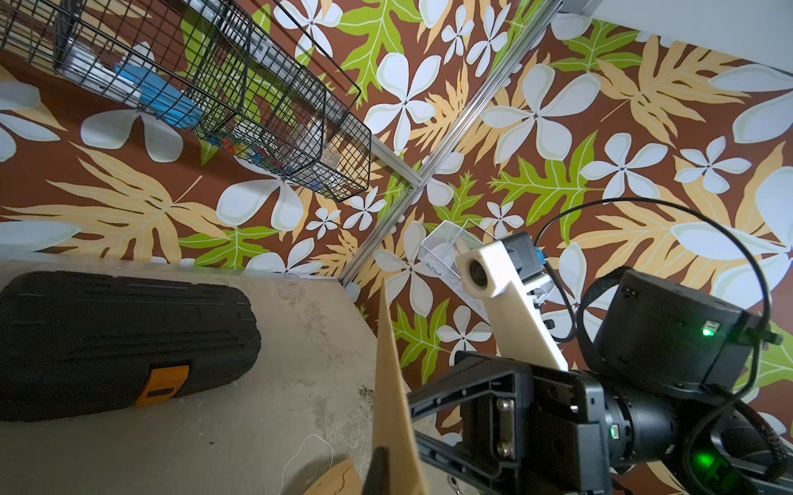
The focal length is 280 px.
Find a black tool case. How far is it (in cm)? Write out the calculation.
Location: (108, 343)
Opposite edges: (130, 277), (130, 406)
Span in the image = 406 − 277 = 129 px
Actual span ≈ 13.7 cm
Distance from the camera = focal length × actual span ÷ span in the image = 280 × 13.7 ÷ 129 = 29.7 cm
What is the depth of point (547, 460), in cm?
15.3
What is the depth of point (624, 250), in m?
0.547
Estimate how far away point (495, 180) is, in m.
0.706
